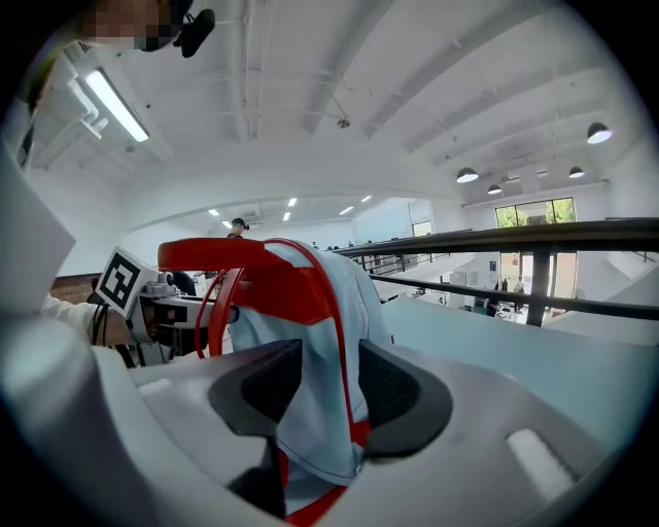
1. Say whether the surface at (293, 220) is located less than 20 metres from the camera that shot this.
yes
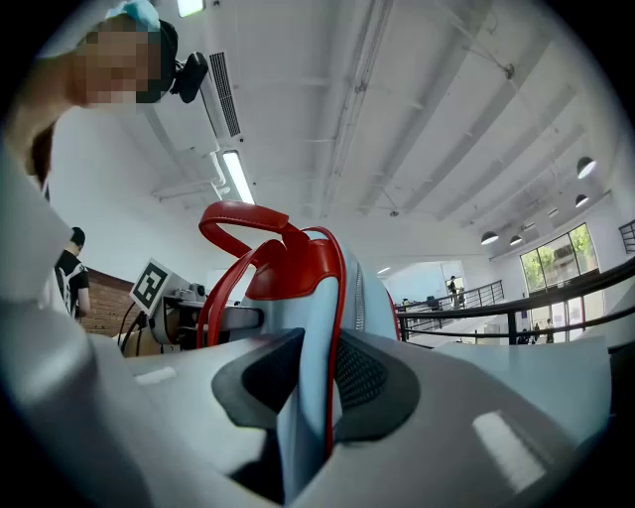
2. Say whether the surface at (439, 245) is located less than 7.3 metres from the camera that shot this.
yes
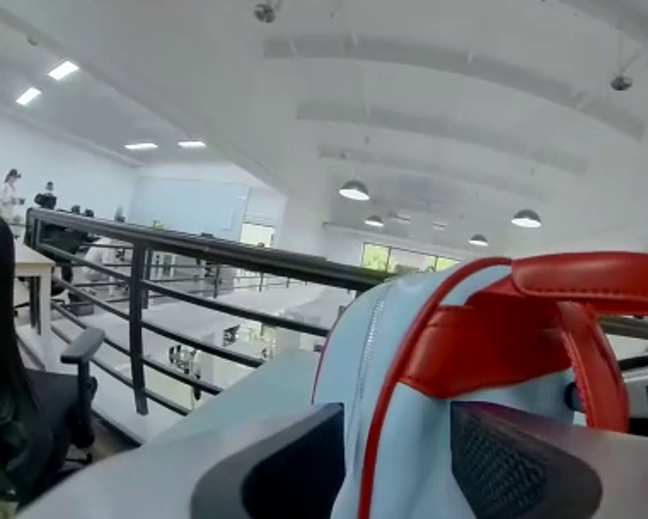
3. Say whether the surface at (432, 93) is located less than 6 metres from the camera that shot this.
yes
